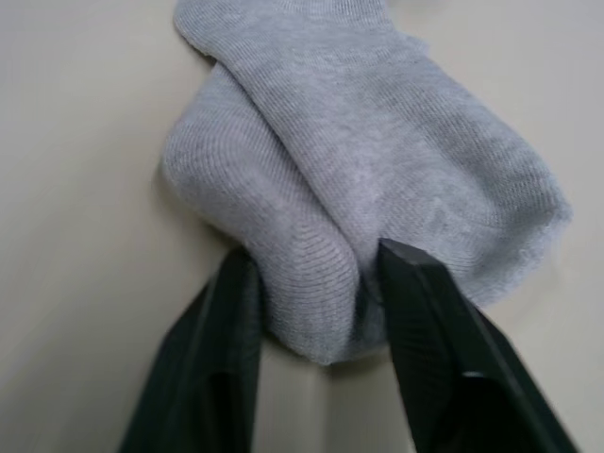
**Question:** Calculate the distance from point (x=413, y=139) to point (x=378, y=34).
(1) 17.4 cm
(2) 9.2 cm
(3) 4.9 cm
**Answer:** (3) 4.9 cm

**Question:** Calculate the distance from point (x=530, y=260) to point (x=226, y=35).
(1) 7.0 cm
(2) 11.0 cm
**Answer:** (2) 11.0 cm

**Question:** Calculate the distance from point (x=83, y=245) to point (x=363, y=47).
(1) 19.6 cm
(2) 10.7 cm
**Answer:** (2) 10.7 cm

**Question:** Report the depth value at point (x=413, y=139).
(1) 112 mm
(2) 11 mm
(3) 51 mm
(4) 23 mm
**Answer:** (1) 112 mm

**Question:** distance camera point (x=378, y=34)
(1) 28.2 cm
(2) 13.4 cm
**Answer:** (2) 13.4 cm

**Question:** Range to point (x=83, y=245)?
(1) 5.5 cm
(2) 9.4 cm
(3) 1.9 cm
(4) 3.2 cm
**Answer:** (2) 9.4 cm

